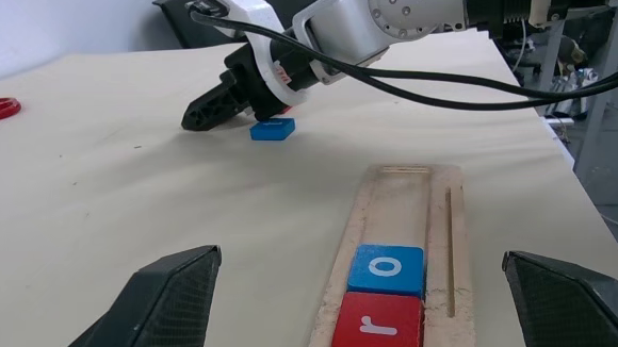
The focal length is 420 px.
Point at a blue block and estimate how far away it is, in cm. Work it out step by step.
Position in the image: (272, 129)
Edges: (249, 129), (294, 129)
Span in pixels = 294 - 249 = 45 px
Physical span: about 3.6 cm
Depth = focal length * physical span / span in pixels = 420 * 3.6 / 45 = 33.6 cm
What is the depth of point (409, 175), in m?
0.262
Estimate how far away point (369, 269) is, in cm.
17.7
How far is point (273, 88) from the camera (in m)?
0.315
